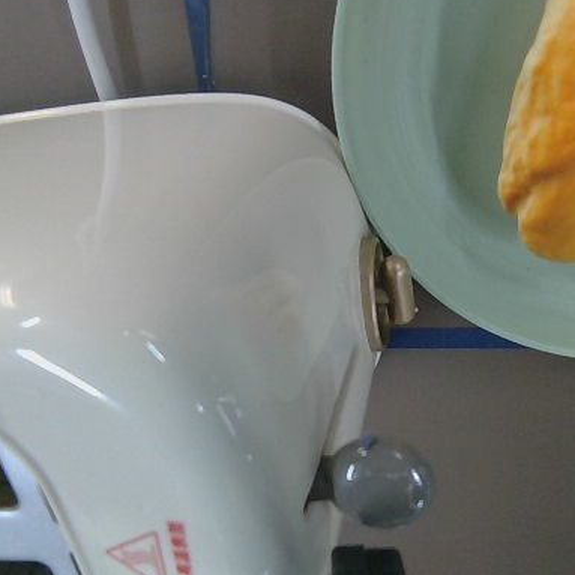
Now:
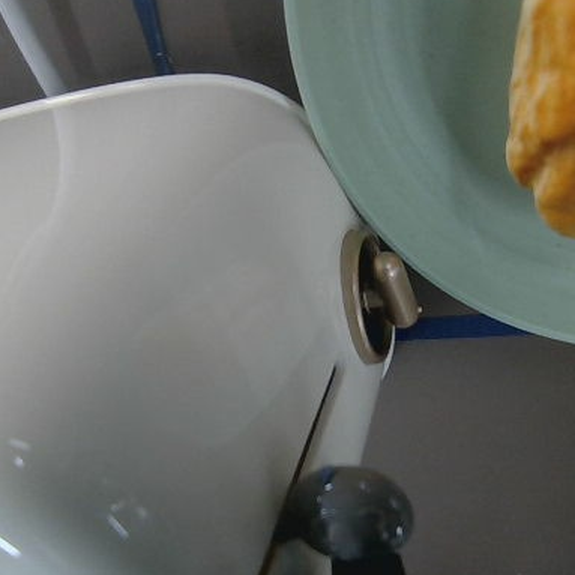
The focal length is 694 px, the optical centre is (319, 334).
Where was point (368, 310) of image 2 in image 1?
[377, 304]
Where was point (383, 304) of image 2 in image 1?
[388, 301]
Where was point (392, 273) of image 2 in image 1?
[400, 273]
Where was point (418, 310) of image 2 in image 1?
[415, 309]
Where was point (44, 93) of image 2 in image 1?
[98, 97]
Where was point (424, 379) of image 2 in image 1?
[399, 385]
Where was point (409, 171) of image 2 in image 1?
[413, 194]
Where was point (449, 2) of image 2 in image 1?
[459, 59]
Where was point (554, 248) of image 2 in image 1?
[525, 271]
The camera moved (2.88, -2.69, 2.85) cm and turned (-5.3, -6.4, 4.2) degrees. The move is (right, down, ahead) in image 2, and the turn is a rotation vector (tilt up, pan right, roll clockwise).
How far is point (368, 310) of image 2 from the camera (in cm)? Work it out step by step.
Same point in image 1: (377, 304)
Lens distortion: small
With the camera's turn undone = (377, 304) rotated by (5.3, 6.4, -4.2) degrees = (452, 231)
Parallax in x = 452 − 368 = 84 px
Pixels from centre = 452 − 319 = 133 px
Depth = (focal length × move right − pixels from centre × move ahead) ÷ parallax = (694 × 2.88 − 133 × 2.85) ÷ 84 = (1998.72 − 379.05) ÷ 84 = 1619.67 ÷ 84 = 19.3 cm
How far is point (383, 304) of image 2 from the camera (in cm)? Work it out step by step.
Same point in image 1: (388, 301)
Lens distortion: small
With the camera's turn undone = (388, 301) rotated by (5.3, 6.4, -4.2) degrees = (463, 227)
Parallax in x = 463 − 383 = 80 px
Pixels from centre = 463 − 319 = 144 px
Depth = (focal length × move right − pixels from centre × move ahead) ÷ parallax = (694 × 2.88 − 144 × 2.85) ÷ 80 = (1998.72 − 410.4) ÷ 80 = 1588.32 ÷ 80 = 19.9 cm
